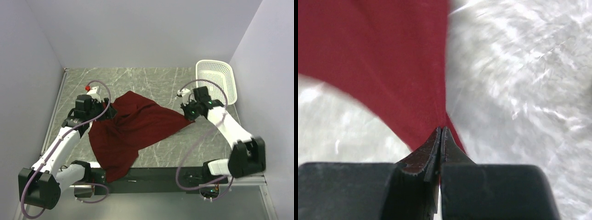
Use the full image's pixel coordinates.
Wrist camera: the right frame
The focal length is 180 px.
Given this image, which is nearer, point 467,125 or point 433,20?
point 433,20

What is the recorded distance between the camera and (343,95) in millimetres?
243

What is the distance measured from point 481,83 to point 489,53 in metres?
0.039

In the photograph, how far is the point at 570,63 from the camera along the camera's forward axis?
0.758 feet

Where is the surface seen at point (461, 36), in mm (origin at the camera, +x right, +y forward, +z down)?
(16, 222, -90)

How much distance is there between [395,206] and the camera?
0.036m

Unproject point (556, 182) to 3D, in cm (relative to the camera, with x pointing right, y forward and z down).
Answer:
(17.3, 28.5, 11.7)

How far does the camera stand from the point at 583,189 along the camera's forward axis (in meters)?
0.289

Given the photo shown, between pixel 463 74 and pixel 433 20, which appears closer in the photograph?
pixel 433 20

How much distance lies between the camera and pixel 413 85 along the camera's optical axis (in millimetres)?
234

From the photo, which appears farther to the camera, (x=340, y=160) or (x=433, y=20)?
(x=340, y=160)

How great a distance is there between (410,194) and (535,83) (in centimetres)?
23.5

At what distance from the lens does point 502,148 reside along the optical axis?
26.7 cm

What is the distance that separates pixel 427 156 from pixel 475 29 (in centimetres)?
18.5

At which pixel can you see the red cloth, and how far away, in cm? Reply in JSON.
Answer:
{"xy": [390, 59], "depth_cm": 22.6}

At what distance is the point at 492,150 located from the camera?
0.878 ft

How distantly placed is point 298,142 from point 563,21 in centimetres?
39.6

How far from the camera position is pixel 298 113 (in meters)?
0.250
